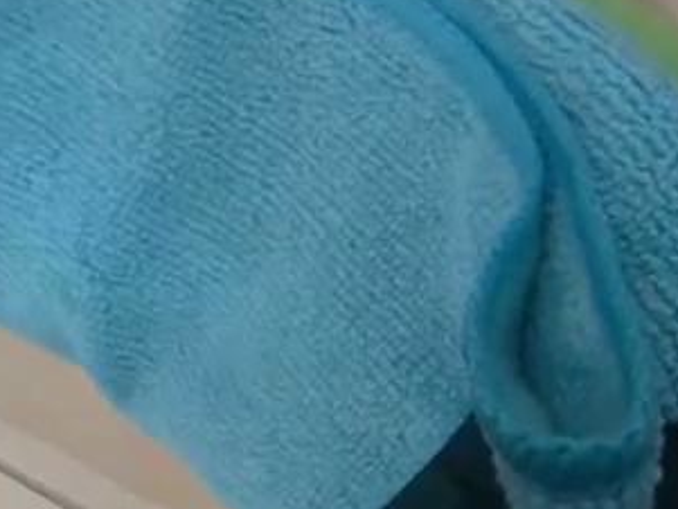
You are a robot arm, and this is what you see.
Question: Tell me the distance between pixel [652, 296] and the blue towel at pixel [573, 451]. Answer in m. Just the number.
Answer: 0.031

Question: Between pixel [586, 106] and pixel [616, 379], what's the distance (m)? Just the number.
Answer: 0.036

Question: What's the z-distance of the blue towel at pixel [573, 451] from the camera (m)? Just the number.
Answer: 0.065

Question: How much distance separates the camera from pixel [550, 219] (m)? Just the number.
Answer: 0.091

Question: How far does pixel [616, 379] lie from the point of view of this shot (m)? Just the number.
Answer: 0.081

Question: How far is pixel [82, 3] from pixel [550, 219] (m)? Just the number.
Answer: 0.088

